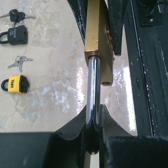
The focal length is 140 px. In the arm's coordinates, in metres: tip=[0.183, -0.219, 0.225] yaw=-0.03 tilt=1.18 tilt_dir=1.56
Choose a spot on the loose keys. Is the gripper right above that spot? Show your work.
Loose keys: pixel (19, 62)
Spot straight below the gripper: (96, 107)
Gap right in the picture ≈ -0.247 m
Gap up in the picture ≈ 0.169 m
Picture right, in the arm's axes = (cos(yaw), sin(yaw)) = (cos(-0.03), sin(-0.03)) = (1.000, -0.030)
Picture up, in the arm's axes = (-sin(yaw), cos(yaw)) = (0.030, 1.000)
Move = gap right * picture right + gap up * picture up = -0.247 * (1.000, -0.030) + 0.169 * (0.030, 1.000) = (-0.242, 0.176) m
Goal = tip + move = (0.183, -0.219) + (-0.242, 0.176) = (-0.059, -0.043) m
Length of the move = sqrt((-0.242)^2 + 0.176^2) = 0.299 m
Lined up (within 0.02 m)? 0.299 >= 0.02, so no
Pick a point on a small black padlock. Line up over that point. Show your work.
Small black padlock: pixel (16, 36)
Spot straight below the gripper: (96, 107)
Gap right in the picture ≈ -0.257 m
Gap up in the picture ≈ 0.243 m
Picture right, in the arm's axes = (cos(yaw), sin(yaw)) = (cos(-0.03), sin(-0.03)) = (1.000, -0.030)
Picture up, in the arm's axes = (-sin(yaw), cos(yaw)) = (0.030, 1.000)
Move = gap right * picture right + gap up * picture up = -0.257 * (1.000, -0.030) + 0.243 * (0.030, 1.000) = (-0.250, 0.251) m
Goal = tip + move = (0.183, -0.219) + (-0.250, 0.251) = (-0.067, 0.032) m
Length of the move = sqrt((-0.250)^2 + 0.251^2) = 0.354 m
Lined up before moving (within 0.02 m)? 0.354 >= 0.02, so no
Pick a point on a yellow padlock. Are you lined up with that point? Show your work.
Yellow padlock: pixel (16, 85)
Spot straight below the gripper: (96, 107)
Gap right in the picture ≈ -0.225 m
Gap up in the picture ≈ 0.090 m
Picture right, in the arm's axes = (cos(yaw), sin(yaw)) = (cos(-0.03), sin(-0.03)) = (1.000, -0.030)
Picture up, in the arm's axes = (-sin(yaw), cos(yaw)) = (0.030, 1.000)
Move = gap right * picture right + gap up * picture up = -0.225 * (1.000, -0.030) + 0.090 * (0.030, 1.000) = (-0.222, 0.097) m
Goal = tip + move = (0.183, -0.219) + (-0.222, 0.097) = (-0.039, -0.122) m
Length of the move = sqrt((-0.222)^2 + 0.097^2) = 0.242 m
Lined up (within 0.02 m)? 0.242 >= 0.02, so no
